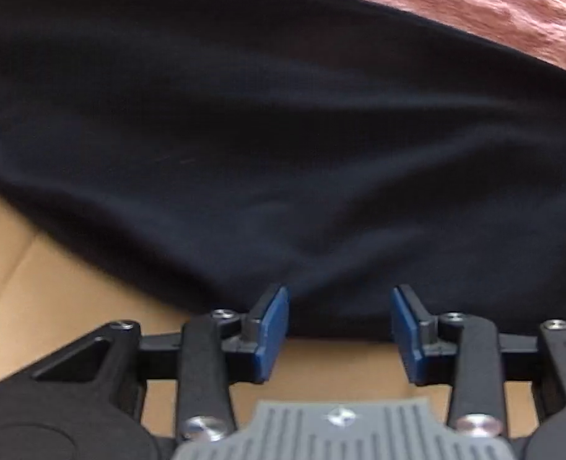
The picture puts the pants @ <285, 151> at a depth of 254 mm.
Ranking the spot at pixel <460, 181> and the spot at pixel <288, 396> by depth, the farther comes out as the spot at pixel <460, 181>.
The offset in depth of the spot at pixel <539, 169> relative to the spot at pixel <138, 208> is 39 mm.
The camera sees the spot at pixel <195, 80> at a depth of 261 mm.
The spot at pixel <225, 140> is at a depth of 255 mm.
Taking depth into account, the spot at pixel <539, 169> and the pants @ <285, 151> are 157 mm apart.
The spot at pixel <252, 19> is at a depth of 282 mm.
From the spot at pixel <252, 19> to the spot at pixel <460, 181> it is 169 mm.
